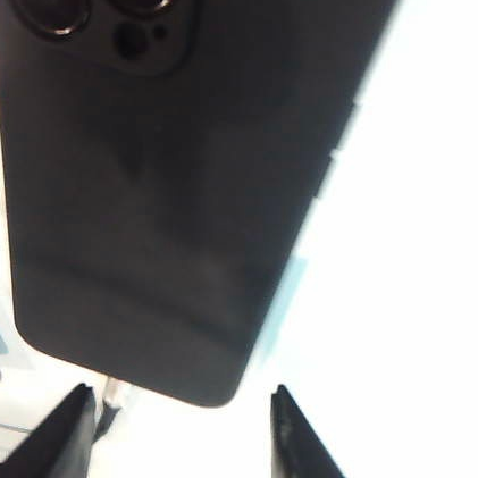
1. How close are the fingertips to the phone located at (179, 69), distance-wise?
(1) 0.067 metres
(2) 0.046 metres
(1) 0.067 metres
